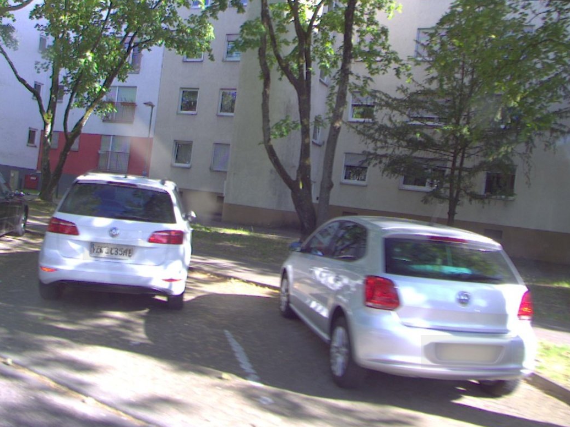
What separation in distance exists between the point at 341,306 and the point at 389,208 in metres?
19.8

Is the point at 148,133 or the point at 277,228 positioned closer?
the point at 277,228

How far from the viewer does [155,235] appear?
243 inches

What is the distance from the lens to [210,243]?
1418 centimetres

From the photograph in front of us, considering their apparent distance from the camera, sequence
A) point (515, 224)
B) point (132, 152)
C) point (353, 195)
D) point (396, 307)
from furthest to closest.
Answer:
point (132, 152), point (353, 195), point (515, 224), point (396, 307)

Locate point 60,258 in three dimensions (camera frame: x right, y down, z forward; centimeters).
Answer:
(-249, 48, 593)

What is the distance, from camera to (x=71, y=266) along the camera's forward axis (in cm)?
590

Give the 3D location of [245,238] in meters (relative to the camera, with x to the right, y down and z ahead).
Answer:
(-1.16, 0.70, 15.79)

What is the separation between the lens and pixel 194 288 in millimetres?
8366

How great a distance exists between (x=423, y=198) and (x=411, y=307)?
20100mm

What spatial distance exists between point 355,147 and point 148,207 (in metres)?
19.7

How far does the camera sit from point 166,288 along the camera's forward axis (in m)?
6.20

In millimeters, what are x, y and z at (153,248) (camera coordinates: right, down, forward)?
(-1506, 394, 6176)

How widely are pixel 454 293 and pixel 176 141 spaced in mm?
26203

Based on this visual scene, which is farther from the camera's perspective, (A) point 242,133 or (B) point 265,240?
(A) point 242,133

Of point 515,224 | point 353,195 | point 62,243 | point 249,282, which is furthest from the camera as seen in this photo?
point 353,195

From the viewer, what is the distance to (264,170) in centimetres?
2225

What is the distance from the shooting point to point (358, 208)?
24.9 metres

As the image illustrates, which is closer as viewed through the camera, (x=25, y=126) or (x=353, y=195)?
(x=353, y=195)

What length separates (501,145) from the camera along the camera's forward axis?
18.6 meters

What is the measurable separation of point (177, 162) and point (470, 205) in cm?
1505

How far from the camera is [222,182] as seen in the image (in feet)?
91.3

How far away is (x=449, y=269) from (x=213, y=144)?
80.4 feet
